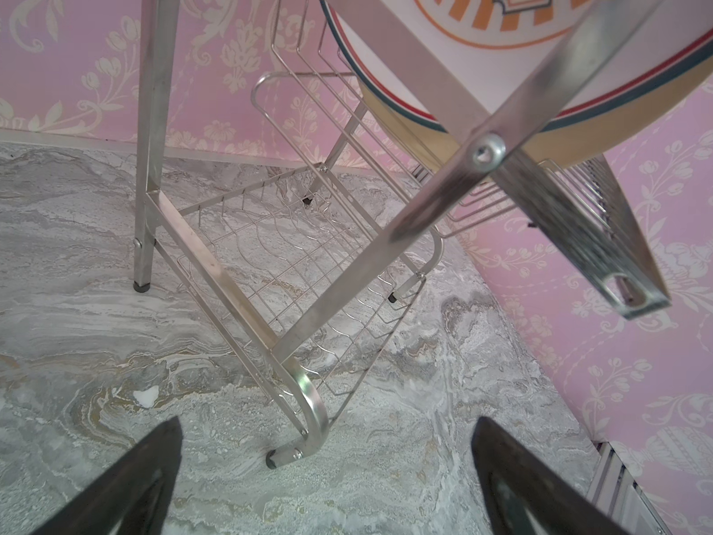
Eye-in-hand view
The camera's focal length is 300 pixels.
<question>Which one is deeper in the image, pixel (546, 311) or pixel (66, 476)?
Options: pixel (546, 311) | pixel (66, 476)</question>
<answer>pixel (546, 311)</answer>
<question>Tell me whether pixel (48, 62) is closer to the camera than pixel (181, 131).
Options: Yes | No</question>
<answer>Yes</answer>
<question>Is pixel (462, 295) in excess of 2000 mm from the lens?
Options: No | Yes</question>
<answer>No</answer>
